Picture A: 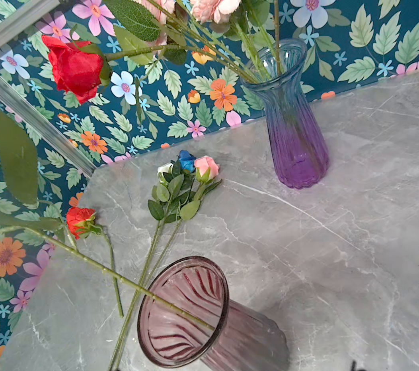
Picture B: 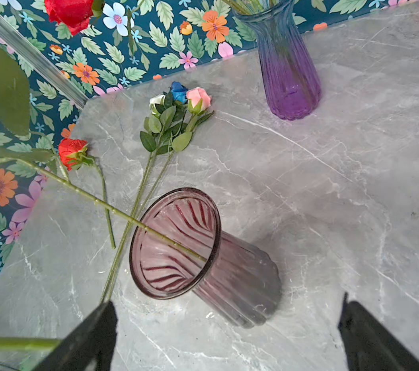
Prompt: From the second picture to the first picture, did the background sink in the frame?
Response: Yes

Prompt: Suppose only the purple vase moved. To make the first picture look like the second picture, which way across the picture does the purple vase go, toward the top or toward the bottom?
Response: Toward the top

